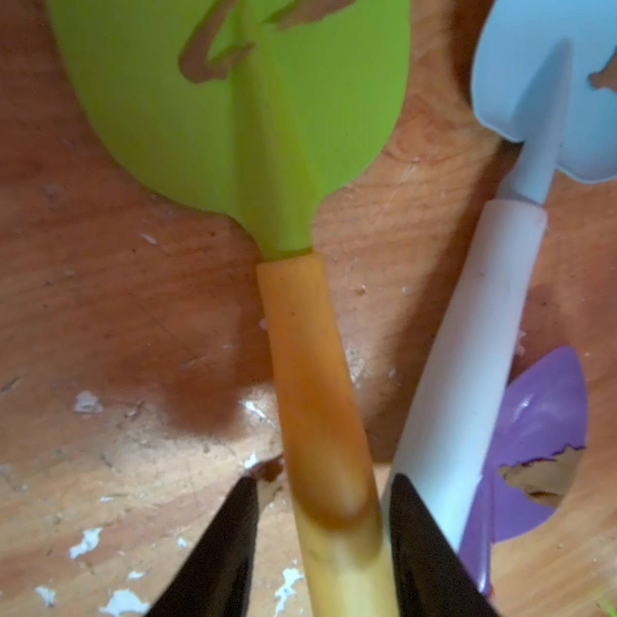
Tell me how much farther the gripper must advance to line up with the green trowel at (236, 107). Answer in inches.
approximately 1.0 in
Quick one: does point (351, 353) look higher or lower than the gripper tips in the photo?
higher
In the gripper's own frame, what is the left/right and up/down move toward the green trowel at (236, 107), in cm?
left by 1.8 cm, then up by 8.9 cm
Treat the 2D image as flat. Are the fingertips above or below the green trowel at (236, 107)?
below
